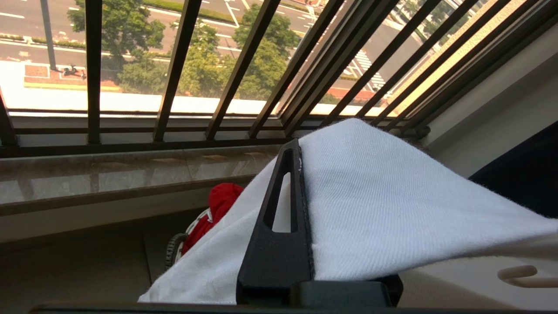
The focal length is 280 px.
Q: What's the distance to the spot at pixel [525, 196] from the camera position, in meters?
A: Approximately 0.581 meters.
